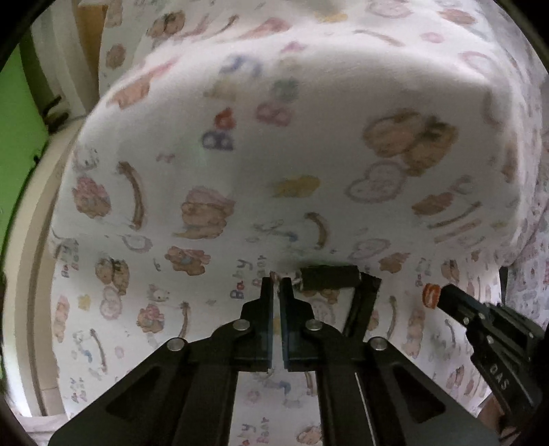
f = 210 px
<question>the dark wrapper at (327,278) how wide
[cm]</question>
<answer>Probably around 1.9 cm.</answer>
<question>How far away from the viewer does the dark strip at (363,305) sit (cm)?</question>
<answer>About 14.6 cm.</answer>
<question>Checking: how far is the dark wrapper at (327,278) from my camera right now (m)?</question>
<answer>The dark wrapper at (327,278) sits about 0.147 m away.</answer>
